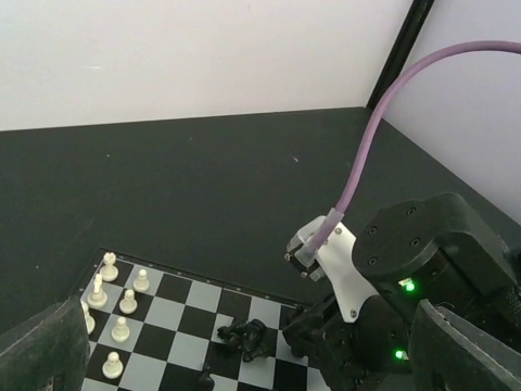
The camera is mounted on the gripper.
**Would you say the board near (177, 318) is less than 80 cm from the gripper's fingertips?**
yes

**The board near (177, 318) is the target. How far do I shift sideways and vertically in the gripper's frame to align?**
7.1 cm to the left, 22.2 cm down

